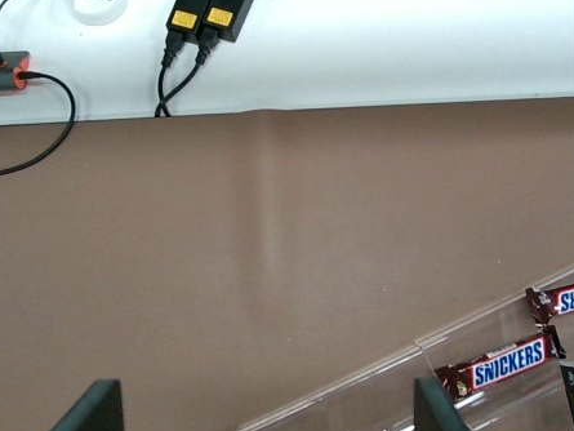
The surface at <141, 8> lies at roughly 67.9cm from the camera.
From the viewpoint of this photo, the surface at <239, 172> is 64.2cm away.
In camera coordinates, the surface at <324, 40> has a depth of 67.0cm.
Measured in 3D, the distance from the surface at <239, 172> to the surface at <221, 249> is 10.1cm.
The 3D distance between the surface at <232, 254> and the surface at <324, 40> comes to 30.6cm.
